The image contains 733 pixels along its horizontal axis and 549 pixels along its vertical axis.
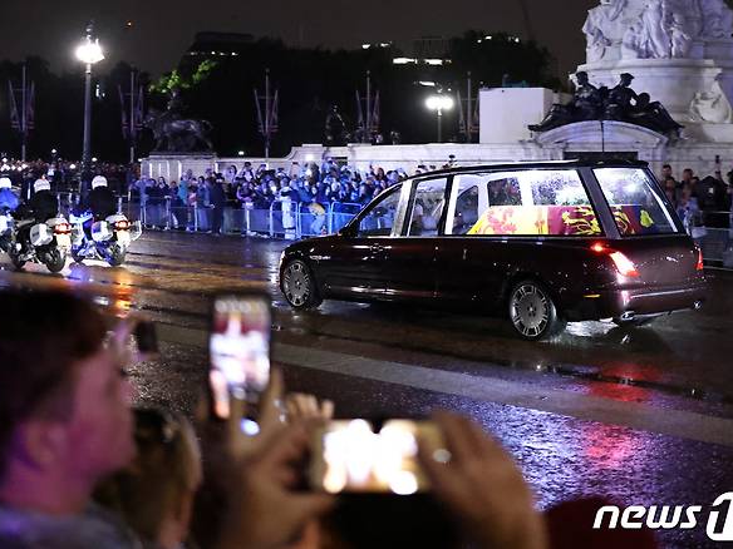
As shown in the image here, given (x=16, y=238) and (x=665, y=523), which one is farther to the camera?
(x=16, y=238)

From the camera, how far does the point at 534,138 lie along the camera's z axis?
36148 millimetres

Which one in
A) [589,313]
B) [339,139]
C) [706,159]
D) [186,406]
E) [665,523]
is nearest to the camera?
[665,523]

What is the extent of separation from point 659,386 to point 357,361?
2.73 meters

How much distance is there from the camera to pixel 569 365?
36.4 feet

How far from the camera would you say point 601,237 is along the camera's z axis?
40.0ft

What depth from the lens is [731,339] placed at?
41.8 feet

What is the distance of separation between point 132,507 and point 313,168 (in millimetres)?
28281

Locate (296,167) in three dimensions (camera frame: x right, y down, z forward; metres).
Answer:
(-2.29, -3.53, 41.51)

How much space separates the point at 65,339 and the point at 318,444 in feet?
1.52

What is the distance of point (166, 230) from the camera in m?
34.2

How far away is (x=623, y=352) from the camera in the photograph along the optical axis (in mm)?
11840

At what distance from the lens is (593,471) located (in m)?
7.32

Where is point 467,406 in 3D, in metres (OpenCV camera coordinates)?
(0.74, 0.97, 9.25)

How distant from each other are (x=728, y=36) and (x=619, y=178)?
2821cm

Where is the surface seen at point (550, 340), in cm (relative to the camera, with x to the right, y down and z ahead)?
(182, 65, 1248)

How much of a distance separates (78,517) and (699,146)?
33693 millimetres

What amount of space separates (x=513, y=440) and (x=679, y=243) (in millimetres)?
5139

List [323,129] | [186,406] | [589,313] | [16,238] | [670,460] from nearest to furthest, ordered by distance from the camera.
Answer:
[670,460] < [186,406] < [589,313] < [16,238] < [323,129]

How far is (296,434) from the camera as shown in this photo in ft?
6.77

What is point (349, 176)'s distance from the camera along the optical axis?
29.7 metres

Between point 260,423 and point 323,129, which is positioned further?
point 323,129

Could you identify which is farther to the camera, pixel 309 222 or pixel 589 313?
pixel 309 222
